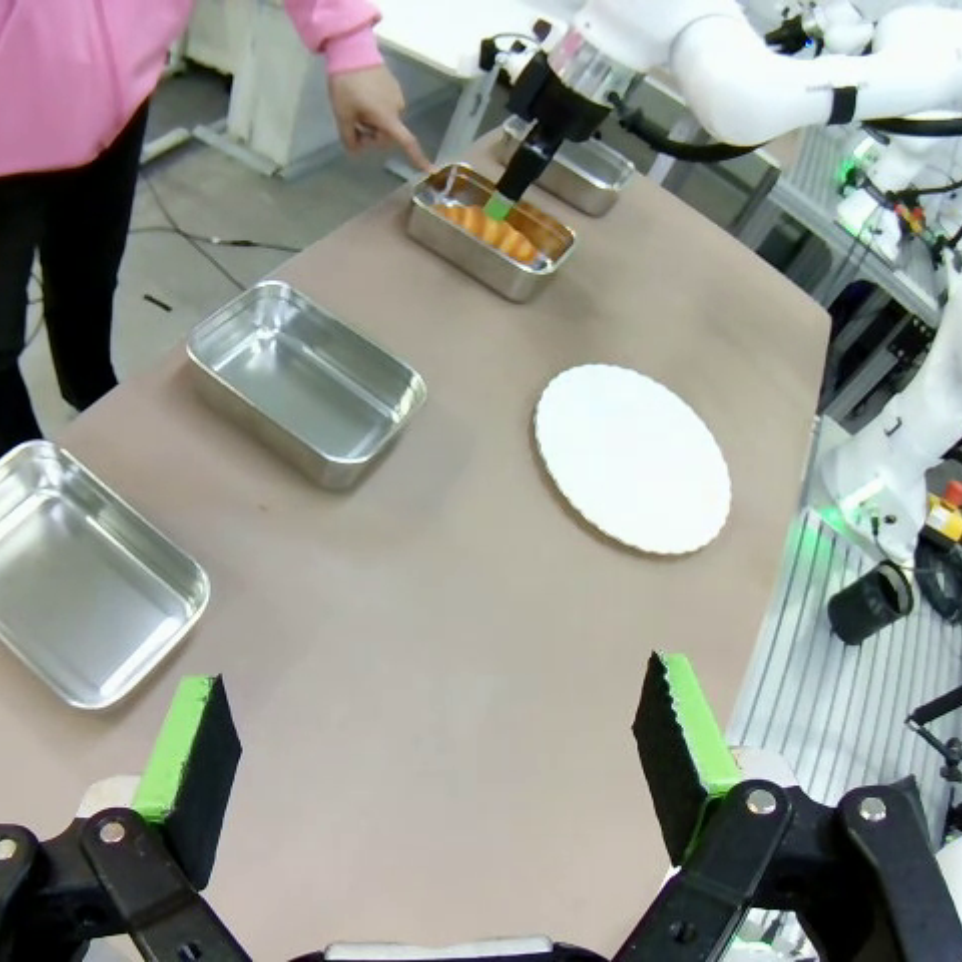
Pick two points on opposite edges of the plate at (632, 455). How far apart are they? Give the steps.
Actual size ≈ 22.7 cm
Edge pixels: (554, 379), (713, 538)
Apparent size = √((713 - 554)² + (538 - 379)²) = 225 px
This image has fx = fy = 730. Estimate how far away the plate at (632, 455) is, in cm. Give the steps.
Distance = focal length × actual size / apparent size = 730 × 22.7 / 225 = 73.6 cm
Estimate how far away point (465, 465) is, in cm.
64.9
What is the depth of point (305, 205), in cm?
212.1
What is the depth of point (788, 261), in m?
2.35
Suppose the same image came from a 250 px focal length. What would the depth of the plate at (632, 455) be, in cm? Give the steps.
Distance = focal length × actual size / apparent size = 250 × 22.7 / 225 = 25.2 cm
